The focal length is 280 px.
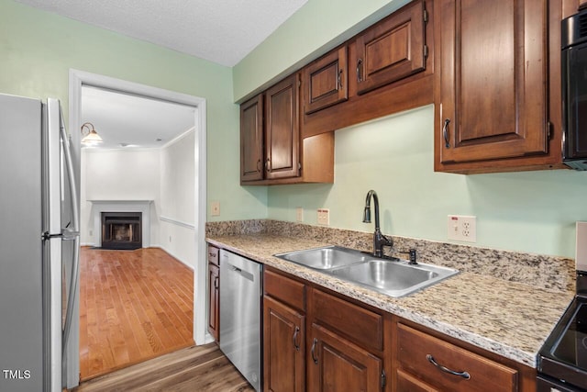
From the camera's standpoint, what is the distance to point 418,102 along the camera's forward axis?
123 cm

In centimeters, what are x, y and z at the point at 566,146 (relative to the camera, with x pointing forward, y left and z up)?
(76, -75, 14)

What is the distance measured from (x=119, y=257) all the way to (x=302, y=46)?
571 centimetres

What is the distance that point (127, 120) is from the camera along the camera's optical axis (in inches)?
167

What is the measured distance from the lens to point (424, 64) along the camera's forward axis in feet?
3.89

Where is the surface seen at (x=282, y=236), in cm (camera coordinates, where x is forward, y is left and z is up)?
(244, 10, -35)

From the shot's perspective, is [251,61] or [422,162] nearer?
[422,162]

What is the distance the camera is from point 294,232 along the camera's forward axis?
2363mm

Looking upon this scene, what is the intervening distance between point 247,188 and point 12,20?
6.14ft

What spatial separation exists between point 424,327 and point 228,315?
59.9 inches

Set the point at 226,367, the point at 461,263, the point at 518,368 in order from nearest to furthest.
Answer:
the point at 518,368, the point at 461,263, the point at 226,367

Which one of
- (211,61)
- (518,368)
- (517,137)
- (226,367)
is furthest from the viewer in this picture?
(211,61)

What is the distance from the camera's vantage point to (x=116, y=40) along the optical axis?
2020 millimetres

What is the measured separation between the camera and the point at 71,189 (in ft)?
4.35

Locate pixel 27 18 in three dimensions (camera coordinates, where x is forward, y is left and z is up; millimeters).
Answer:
(1725, 1651, 1097)

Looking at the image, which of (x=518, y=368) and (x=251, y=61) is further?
(x=251, y=61)

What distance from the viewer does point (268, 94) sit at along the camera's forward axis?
2207 millimetres

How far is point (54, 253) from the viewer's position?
107cm

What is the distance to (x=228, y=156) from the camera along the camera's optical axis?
255 cm

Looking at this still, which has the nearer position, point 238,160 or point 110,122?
point 238,160

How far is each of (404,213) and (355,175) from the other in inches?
16.9

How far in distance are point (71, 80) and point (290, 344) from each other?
2.14 meters

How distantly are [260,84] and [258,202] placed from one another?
1088 millimetres
